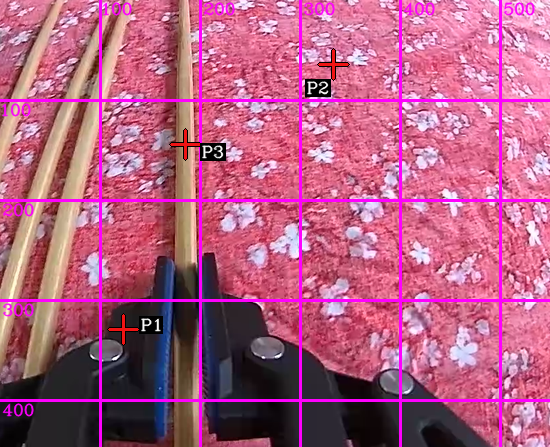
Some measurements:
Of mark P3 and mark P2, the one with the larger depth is mark P2.
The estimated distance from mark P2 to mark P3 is 84 mm.
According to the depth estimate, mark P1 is 85 mm from the camera.
